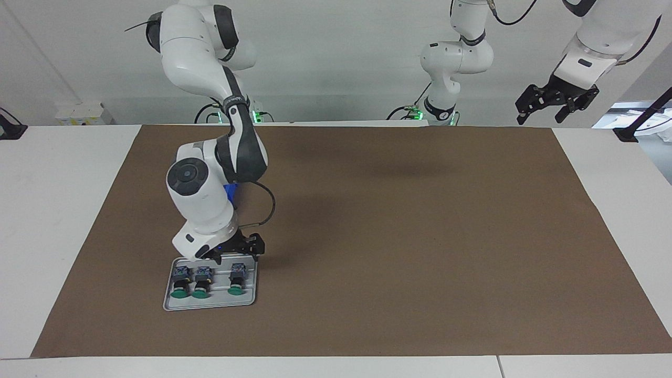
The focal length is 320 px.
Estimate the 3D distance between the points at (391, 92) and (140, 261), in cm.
153.1
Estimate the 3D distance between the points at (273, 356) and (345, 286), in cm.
24.8
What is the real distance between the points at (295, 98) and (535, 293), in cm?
152.9
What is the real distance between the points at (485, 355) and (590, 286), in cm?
38.5
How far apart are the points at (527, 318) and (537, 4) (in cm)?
145.5
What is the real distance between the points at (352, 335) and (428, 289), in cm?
24.2
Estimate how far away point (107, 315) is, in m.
0.82
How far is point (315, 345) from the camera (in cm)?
79.4
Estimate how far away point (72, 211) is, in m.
1.00
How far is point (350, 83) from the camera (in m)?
1.84
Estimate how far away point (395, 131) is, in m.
1.24
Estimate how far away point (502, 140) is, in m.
1.21
